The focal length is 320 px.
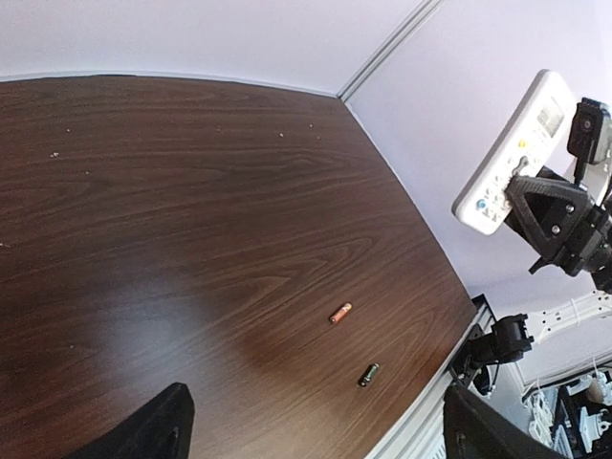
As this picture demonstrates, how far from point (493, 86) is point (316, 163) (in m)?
0.49

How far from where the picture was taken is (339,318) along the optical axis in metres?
0.46

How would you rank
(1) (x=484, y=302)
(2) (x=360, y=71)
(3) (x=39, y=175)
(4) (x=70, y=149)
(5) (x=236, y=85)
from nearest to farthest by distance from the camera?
(3) (x=39, y=175) → (4) (x=70, y=149) → (5) (x=236, y=85) → (1) (x=484, y=302) → (2) (x=360, y=71)

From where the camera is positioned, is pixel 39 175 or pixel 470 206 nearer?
pixel 470 206

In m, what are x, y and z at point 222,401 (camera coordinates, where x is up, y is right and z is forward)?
(-0.174, -0.099, 0.307)

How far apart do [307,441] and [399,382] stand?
0.19m

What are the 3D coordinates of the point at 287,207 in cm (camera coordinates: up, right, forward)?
(5.2, -4.4, 51.8)

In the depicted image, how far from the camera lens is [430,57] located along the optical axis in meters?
0.73

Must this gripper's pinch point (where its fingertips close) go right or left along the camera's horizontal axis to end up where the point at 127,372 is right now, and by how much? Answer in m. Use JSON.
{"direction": "left", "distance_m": 0.186}

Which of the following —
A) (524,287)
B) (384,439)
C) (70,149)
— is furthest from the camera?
(524,287)

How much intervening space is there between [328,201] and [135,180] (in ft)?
1.11

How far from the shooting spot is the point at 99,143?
36.4 centimetres

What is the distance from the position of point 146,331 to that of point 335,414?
252 mm

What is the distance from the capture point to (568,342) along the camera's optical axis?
24.42 inches

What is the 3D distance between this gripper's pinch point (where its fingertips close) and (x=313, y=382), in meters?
0.32

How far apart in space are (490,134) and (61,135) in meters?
0.85

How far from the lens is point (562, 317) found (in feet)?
1.56

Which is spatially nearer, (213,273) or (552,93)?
(552,93)

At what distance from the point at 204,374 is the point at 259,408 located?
7.4 cm

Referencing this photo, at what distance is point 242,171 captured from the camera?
0.50 metres

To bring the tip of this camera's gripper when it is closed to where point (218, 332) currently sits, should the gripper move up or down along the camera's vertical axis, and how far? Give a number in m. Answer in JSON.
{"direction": "down", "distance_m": 0.053}

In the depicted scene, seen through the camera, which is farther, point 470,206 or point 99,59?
point 99,59

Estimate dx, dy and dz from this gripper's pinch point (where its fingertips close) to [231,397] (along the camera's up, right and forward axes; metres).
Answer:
(-0.119, -0.091, 0.222)

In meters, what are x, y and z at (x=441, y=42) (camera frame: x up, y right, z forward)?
(0.520, 0.336, 0.700)

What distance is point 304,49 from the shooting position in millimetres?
666

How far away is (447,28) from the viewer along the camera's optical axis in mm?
676

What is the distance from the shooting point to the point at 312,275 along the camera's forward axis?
475 millimetres
